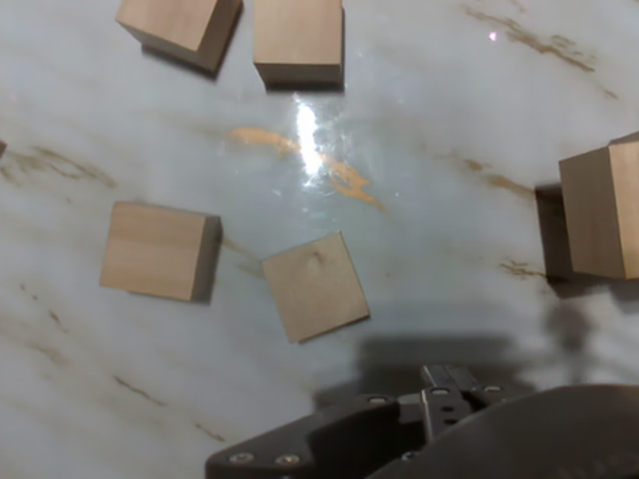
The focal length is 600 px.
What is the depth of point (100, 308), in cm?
38.2
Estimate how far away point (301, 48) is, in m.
0.33
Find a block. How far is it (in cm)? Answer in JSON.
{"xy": [163, 248], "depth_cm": 33.4}
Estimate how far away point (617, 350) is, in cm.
38.7
